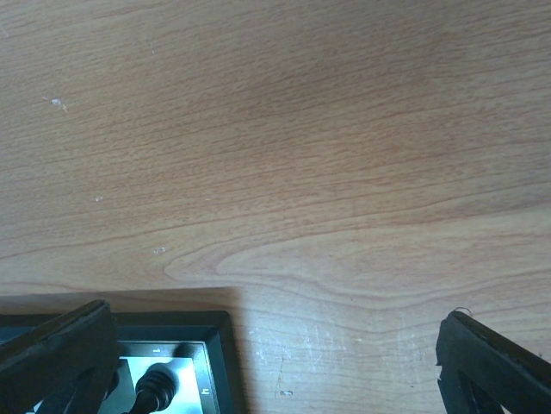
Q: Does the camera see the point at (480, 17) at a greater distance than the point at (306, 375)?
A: No
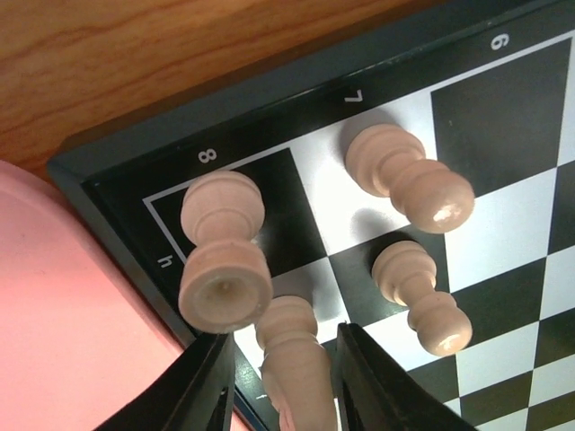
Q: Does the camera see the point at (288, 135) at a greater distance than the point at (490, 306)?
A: No
